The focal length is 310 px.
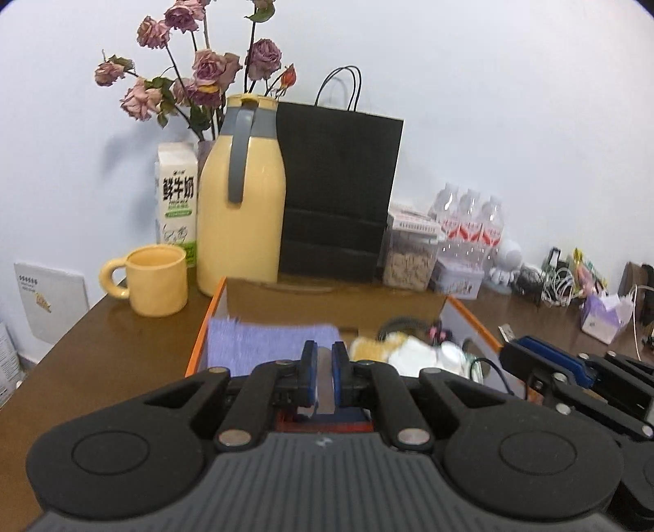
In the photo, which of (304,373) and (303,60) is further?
(303,60)

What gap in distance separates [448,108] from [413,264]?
370 mm

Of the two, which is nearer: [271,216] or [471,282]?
[271,216]

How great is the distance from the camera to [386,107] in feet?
1.913

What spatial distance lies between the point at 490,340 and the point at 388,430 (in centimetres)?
32.8

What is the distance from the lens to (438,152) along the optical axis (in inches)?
24.52

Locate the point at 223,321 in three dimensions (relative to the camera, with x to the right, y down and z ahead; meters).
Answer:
(-0.097, 0.046, 0.280)

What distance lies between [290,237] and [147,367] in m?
0.360

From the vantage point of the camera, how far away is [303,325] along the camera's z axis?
1.378ft

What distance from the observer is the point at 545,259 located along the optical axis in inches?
28.83

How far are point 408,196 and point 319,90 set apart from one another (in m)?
0.308

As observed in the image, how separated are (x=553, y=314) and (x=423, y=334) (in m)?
0.458

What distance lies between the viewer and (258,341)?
28.2 centimetres

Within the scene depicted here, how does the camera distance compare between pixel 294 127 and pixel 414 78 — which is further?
pixel 414 78

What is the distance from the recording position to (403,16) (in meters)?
0.487

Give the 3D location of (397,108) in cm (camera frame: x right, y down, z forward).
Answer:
(15.9, -35.8, 58.3)

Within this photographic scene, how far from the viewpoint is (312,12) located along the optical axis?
48.5 cm

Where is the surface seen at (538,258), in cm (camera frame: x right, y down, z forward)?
(62.3, -4.5, 73.1)

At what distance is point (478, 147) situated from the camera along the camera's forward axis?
61.5 centimetres

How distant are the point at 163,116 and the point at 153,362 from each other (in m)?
0.401

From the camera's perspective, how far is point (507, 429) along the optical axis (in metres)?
0.055

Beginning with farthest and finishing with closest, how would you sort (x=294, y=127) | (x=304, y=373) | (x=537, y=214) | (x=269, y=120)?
(x=537, y=214) → (x=294, y=127) → (x=269, y=120) → (x=304, y=373)

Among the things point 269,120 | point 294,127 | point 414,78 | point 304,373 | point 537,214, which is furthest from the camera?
point 537,214
